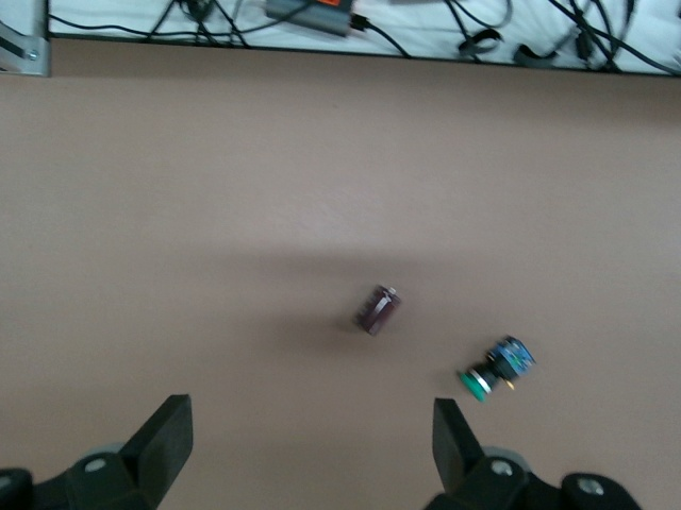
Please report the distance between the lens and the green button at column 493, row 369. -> Approximately 46 cm.
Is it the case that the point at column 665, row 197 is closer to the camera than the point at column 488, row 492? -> No
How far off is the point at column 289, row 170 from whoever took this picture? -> It's roughly 47 cm from the lens.
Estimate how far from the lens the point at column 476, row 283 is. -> It's about 48 cm away.
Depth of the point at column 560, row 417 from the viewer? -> The depth is 49 cm.
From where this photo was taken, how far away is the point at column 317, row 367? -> About 48 cm.
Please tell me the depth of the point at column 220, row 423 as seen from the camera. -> Depth: 49 cm.
